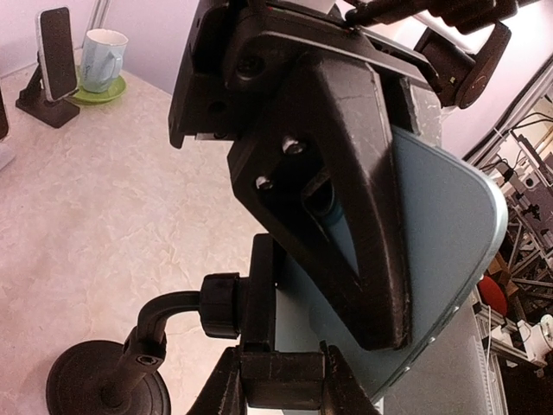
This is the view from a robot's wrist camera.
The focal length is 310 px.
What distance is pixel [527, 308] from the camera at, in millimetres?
2315 millimetres

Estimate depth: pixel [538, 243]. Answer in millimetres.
2485 millimetres

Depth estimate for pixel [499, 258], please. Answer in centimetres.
246.7 centimetres

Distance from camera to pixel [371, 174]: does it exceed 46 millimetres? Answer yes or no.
Yes

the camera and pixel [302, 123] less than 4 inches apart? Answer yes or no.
Yes

